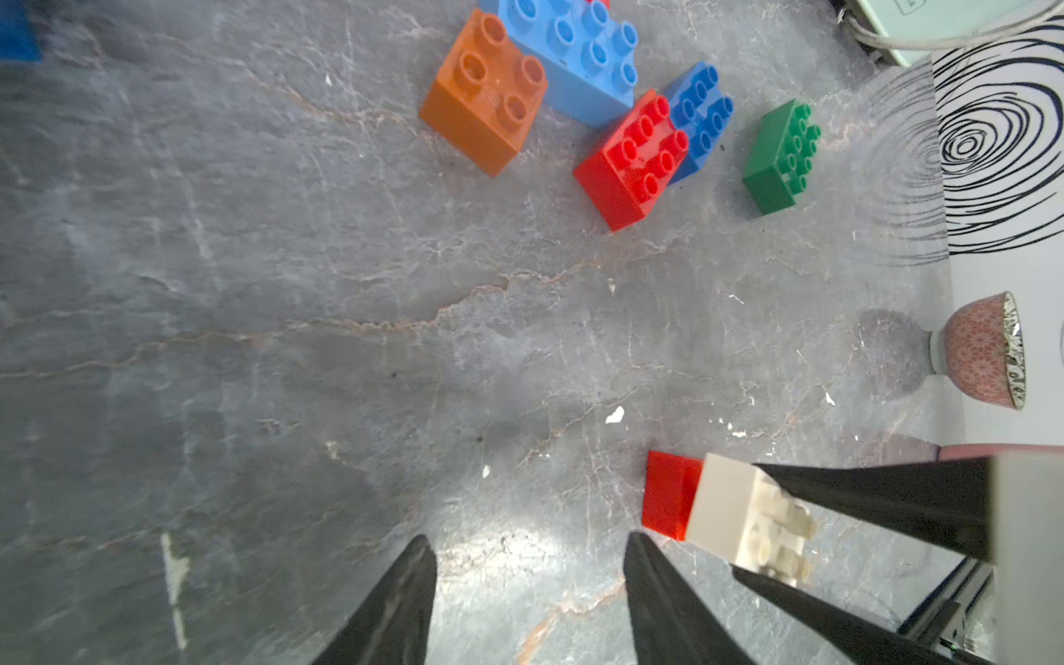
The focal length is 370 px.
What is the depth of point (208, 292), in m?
0.093
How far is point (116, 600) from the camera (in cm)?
8.1
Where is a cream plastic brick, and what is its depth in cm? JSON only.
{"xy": [748, 522], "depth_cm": 12.7}
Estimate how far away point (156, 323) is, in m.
0.088
